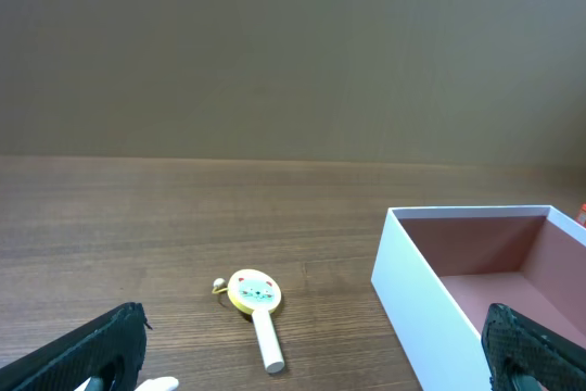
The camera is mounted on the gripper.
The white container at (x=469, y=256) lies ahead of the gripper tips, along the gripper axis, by 24 cm.
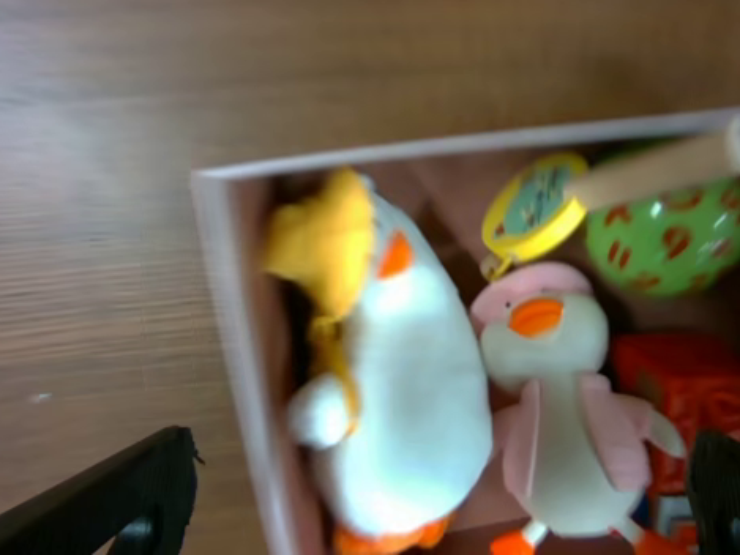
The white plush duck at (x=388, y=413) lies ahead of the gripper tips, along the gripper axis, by 6 cm.
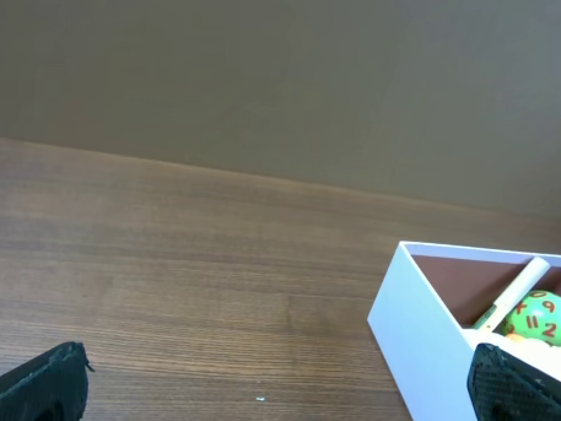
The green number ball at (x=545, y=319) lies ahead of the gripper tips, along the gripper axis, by 20 cm.
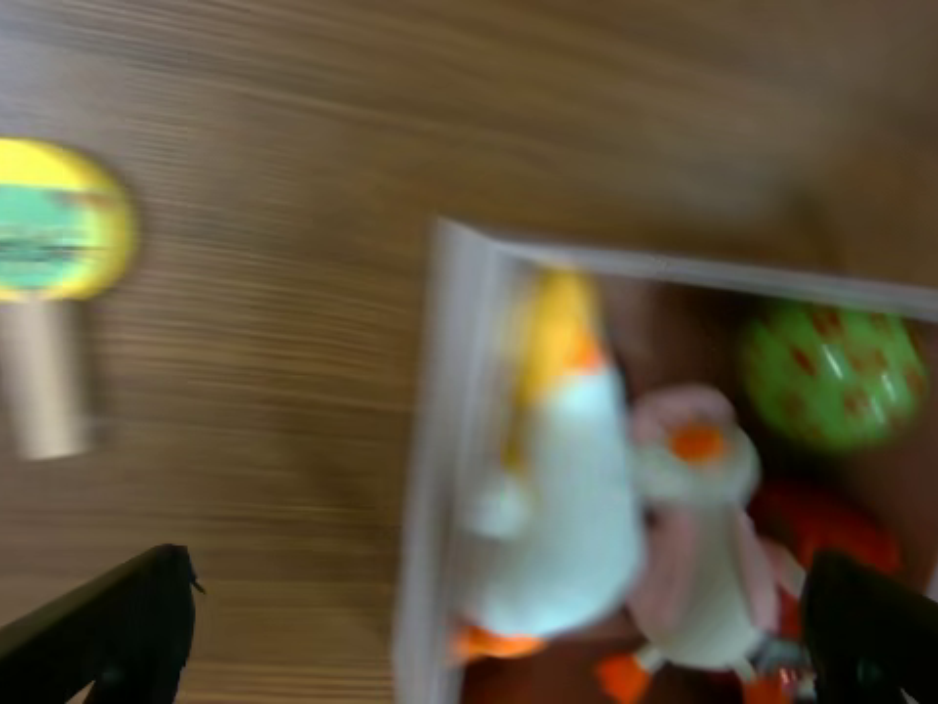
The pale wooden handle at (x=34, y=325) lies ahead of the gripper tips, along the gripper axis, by 11 cm.
